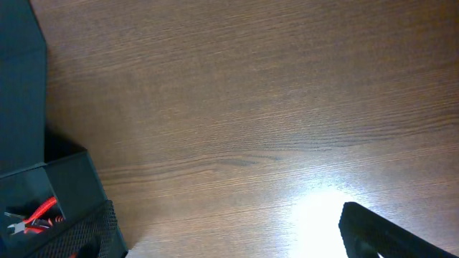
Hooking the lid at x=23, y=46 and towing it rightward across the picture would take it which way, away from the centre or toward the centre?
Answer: toward the centre
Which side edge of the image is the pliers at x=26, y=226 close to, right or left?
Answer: left
